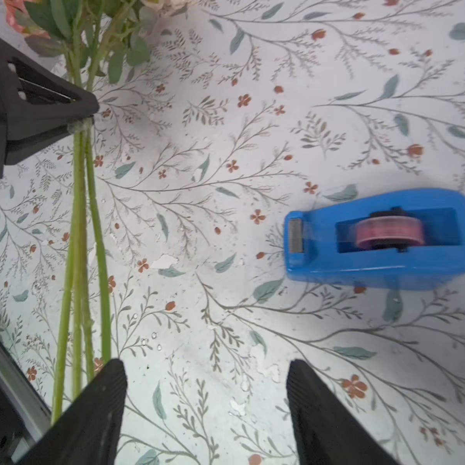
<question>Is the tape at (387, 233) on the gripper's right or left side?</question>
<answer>right</answer>
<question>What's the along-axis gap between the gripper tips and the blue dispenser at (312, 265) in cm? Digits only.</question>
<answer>10.3</answer>
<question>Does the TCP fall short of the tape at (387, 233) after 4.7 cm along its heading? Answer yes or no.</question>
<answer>Yes</answer>
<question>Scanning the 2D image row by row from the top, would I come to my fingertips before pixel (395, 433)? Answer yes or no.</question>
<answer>Yes</answer>
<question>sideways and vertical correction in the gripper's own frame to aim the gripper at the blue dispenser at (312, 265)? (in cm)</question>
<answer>right by 8.0, then down by 2.4</answer>
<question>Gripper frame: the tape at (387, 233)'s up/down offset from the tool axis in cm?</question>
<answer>up by 1.0</answer>
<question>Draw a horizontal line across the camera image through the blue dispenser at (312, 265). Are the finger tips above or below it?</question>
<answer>Below</answer>
